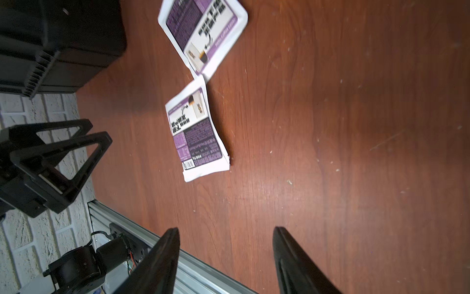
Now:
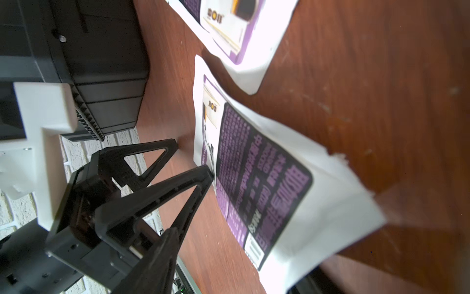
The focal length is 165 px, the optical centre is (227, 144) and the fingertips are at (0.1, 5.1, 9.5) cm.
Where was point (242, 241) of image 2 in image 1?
[184, 159]
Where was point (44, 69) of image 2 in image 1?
[51, 31]
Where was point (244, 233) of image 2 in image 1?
[188, 158]
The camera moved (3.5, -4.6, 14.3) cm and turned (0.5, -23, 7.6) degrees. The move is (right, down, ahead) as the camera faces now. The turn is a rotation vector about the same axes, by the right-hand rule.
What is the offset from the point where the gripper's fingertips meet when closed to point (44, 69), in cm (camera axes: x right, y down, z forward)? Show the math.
Same point in image 1: (51, 31)
Lens distortion: small
With the camera's turn undone = (51, 31) rotated by (-0.5, 23, -7.6) degrees = (146, 76)
Shift in x = 146 - 44 = 102 px
Pixels from centre = 146 - 227 = -81 px
Depth = (focal length · move right - pixels from centre · move ahead) / shift = (165 · 3.5 - (-81) · 14.3) / 102 = (577.5 - (-1158.3)) / 102 = 1735.8 / 102 = 17.0 cm
Right of the camera ≈ -19.0 cm
Down from the camera ≈ -7.3 cm
Offset = (right, down, depth) - fingertips = (-19.0, -7.3, 17.0) - (0.1, 5.1, 9.5) = (-19.1, -12.4, 7.5) cm
If I closed now, would that point be between the fingertips? no
